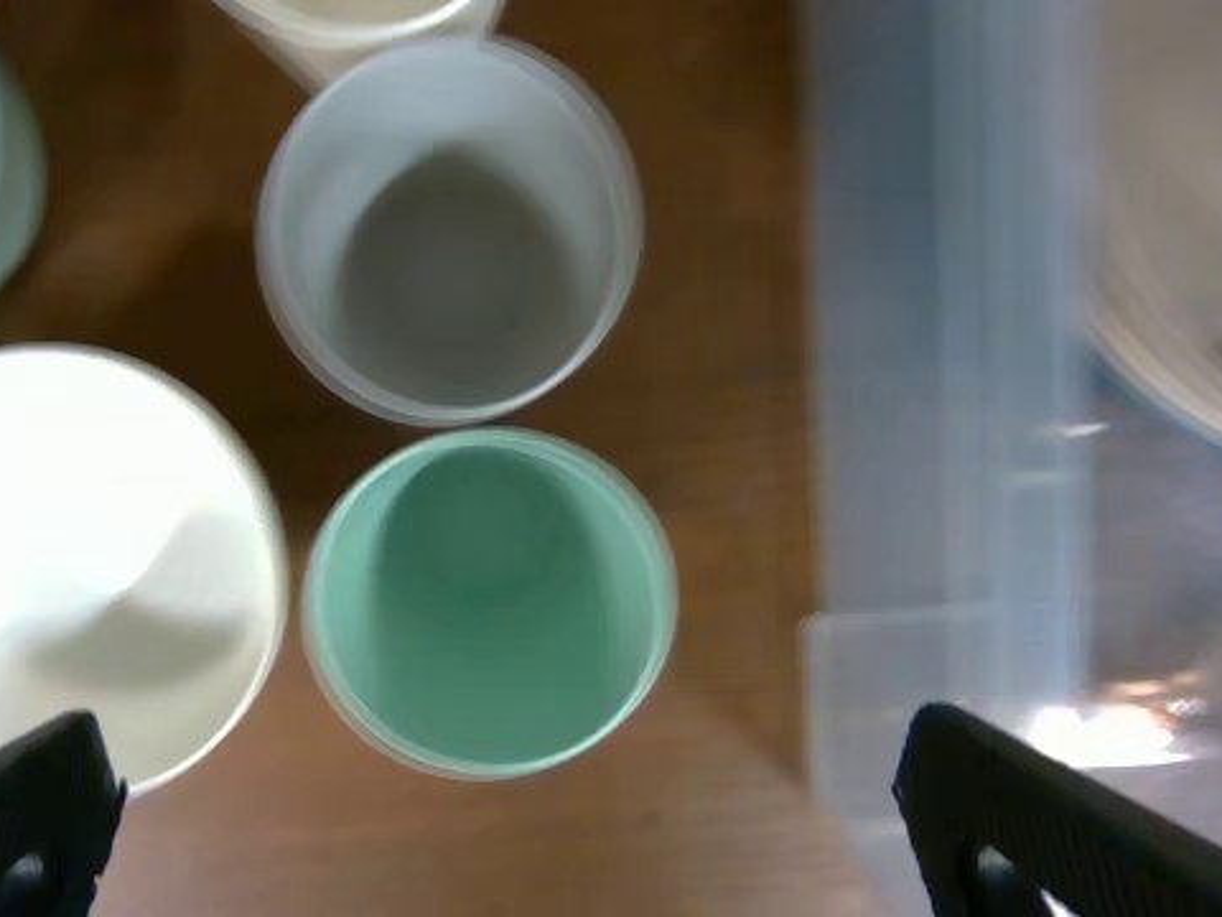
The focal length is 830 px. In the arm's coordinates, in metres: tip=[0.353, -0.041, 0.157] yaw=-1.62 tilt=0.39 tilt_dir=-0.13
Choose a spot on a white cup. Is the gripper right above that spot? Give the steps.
White cup: at (47, 556)
Spot straight below the gripper: (497, 537)
Offset right in the image ≈ -0.138 m
Offset up in the image ≈ -0.007 m
Image right, in the arm's axes = (cos(yaw), sin(yaw)) = (cos(-1.62), sin(-1.62)) = (-0.049, -0.999)
Image up, in the arm's axes = (-sin(yaw), cos(yaw)) = (0.999, -0.049)
Move = offset right × image right + offset up × image up = -0.138 × (-0.049, -0.999) + (-0.007) × (0.999, -0.049) = (0.000, 0.138) m
Goal = tip + move = (0.353, -0.041) + (0.000, 0.138) = (0.353, 0.097) m
Distance to move = √(0.000² + 0.138²) = 0.138 m
Lined up (within 0.02 m)? 0.138 ≥ 0.02, so no
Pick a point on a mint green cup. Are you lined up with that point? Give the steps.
Mint green cup: at (490, 576)
Spot straight below the gripper: (497, 537)
Offset right in the image ≈ -0.002 m
Offset up in the image ≈ -0.013 m
Image right, in the arm's axes = (cos(yaw), sin(yaw)) = (cos(-1.62), sin(-1.62)) = (-0.049, -0.999)
Image up, in the arm's axes = (-sin(yaw), cos(yaw)) = (0.999, -0.049)
Move = offset right × image right + offset up × image up = -0.002 × (-0.049, -0.999) + (-0.013) × (0.999, -0.049) = (-0.013, 0.003) m
Goal = tip + move = (0.353, -0.041) + (-0.013, 0.003) = (0.340, -0.038) m
Distance to move = √((-0.013)² + 0.003²) = 0.013 m
Lined up (within 0.02 m)? 0.013 < 0.02, so yes
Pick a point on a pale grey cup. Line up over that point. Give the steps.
Pale grey cup: at (449, 202)
Spot straight below the gripper: (497, 537)
Offset right in the image ≈ -0.015 m
Offset up in the image ≈ 0.101 m
Image right, in the arm's axes = (cos(yaw), sin(yaw)) = (cos(-1.62), sin(-1.62)) = (-0.049, -0.999)
Image up, in the arm's axes = (-sin(yaw), cos(yaw)) = (0.999, -0.049)
Move = offset right × image right + offset up × image up = -0.015 × (-0.049, -0.999) + 0.101 × (0.999, -0.049) = (0.102, 0.010) m
Goal = tip + move = (0.353, -0.041) + (0.102, 0.010) = (0.455, -0.031) m
Distance to move = √(0.102² + 0.010²) = 0.102 m
Lined up already (within 0.02 m)? 0.102 ≥ 0.02, so no
